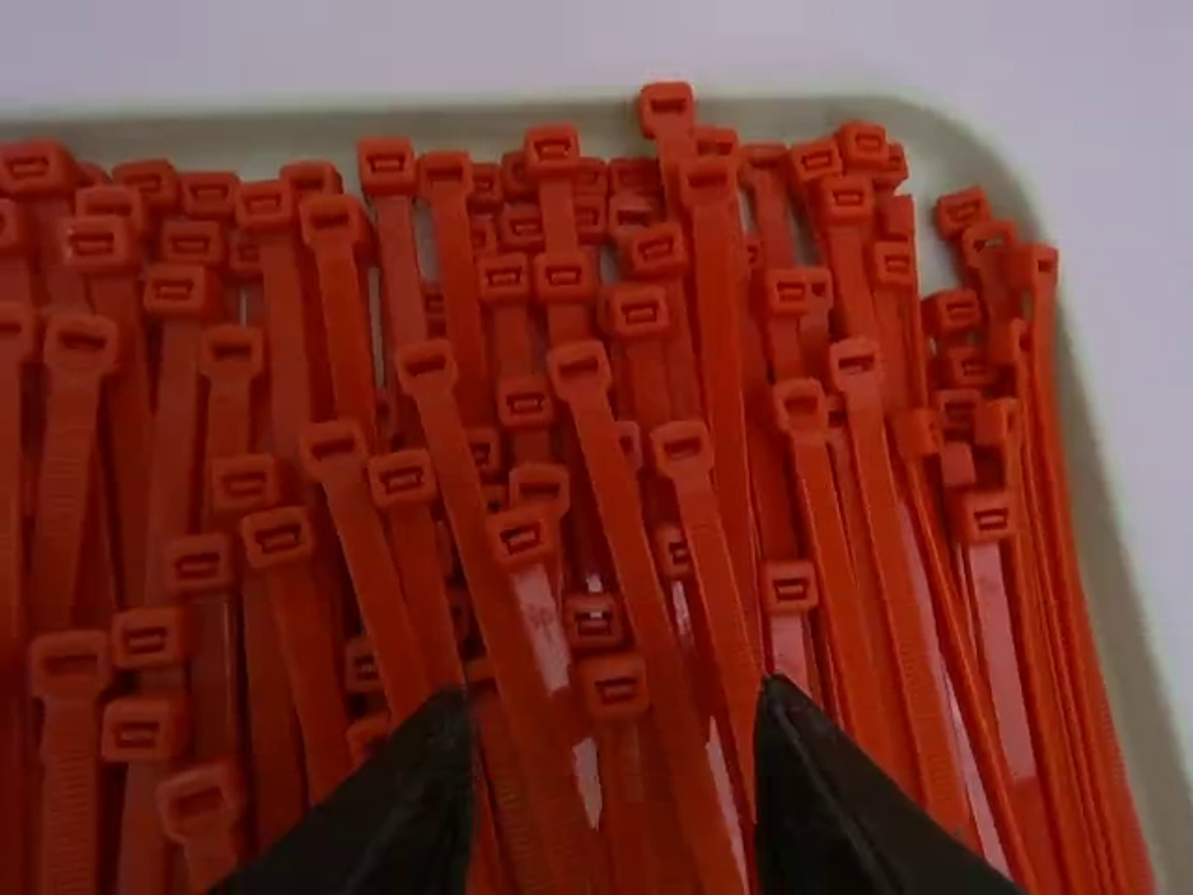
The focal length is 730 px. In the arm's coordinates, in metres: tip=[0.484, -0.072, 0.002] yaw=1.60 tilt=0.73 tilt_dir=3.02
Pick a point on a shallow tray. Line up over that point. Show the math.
Shallow tray: pixel (243, 129)
Spot straight below the gripper: (606, 712)
Gap right in the image: about -0.061 m
Gap up in the image: about 0.093 m
Image right, in the arm's axes = (cos(yaw), sin(yaw)) = (cos(1.60), sin(1.60)) = (-0.029, 1.000)
Image up, in the arm's axes = (-sin(yaw), cos(yaw)) = (-1.000, -0.029)
Move = gap right * image right + gap up * image up = -0.061 * (-0.029, 1.000) + 0.093 * (-1.000, -0.029) = (-0.091, -0.064) m
New position = tip + move = (0.484, -0.072) + (-0.091, -0.064) = (0.393, -0.136) m
Distance to move = sqrt((-0.091)^2 + (-0.064)^2) = 0.111 m
Lined up before moving (within 0.02 m)? 0.111 >= 0.02, so no
